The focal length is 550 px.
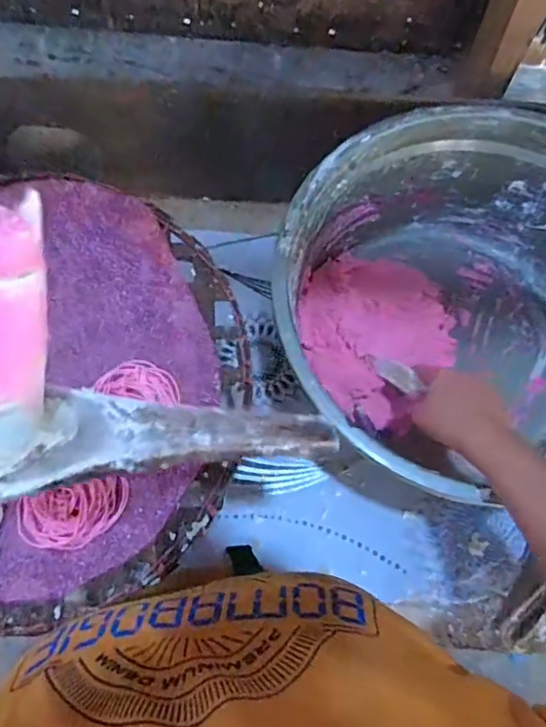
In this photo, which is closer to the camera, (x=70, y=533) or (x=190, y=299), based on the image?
(x=70, y=533)

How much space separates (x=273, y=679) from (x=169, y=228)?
37.5 cm

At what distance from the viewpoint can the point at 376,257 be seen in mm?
733

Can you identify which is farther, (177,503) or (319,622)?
(177,503)

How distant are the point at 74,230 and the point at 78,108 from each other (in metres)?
0.28

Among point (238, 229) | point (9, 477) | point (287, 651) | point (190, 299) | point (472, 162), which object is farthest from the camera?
point (238, 229)

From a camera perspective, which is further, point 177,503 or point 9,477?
point 177,503

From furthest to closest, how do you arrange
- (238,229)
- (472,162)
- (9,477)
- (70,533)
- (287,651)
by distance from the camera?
(238,229) > (472,162) > (70,533) > (287,651) > (9,477)

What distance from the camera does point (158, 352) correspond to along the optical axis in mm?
467

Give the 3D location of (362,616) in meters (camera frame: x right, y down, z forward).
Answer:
(0.053, 0.152, 0.326)

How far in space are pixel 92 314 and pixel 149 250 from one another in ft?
0.25

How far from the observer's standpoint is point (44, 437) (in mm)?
241

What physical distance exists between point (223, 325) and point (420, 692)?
0.31 meters

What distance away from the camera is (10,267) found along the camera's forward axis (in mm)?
182

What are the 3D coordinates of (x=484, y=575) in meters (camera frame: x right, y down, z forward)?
(0.231, 0.237, 0.611)

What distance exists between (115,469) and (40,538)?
20.7cm

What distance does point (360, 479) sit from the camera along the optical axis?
631mm

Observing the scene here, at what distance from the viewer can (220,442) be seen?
0.27 m

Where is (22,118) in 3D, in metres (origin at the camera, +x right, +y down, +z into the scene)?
(-0.304, -0.292, 0.666)

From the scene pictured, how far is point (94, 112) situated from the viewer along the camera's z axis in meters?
0.69

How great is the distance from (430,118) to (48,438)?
0.54 metres

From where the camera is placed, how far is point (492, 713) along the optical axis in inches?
9.68

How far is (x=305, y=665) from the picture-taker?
278 millimetres
